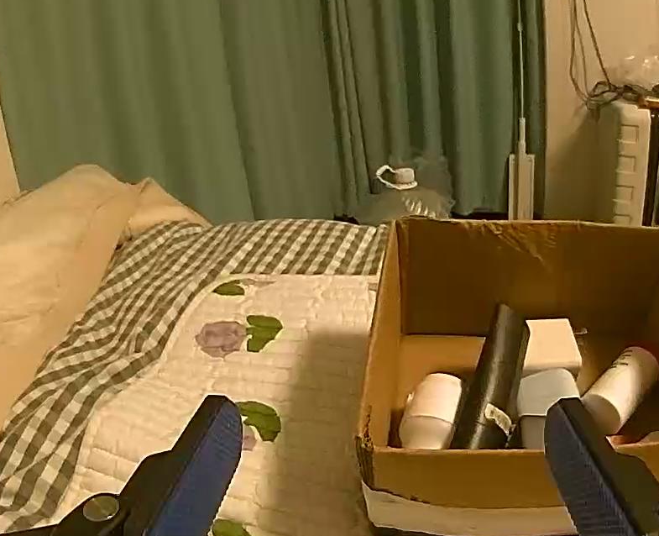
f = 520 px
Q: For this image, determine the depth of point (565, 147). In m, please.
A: 1.94
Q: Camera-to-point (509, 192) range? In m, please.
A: 2.13
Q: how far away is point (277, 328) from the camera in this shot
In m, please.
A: 0.43
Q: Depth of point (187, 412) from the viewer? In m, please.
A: 0.35
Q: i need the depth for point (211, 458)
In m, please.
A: 0.10
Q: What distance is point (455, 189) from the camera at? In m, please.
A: 2.22
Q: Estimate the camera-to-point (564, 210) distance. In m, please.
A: 2.05
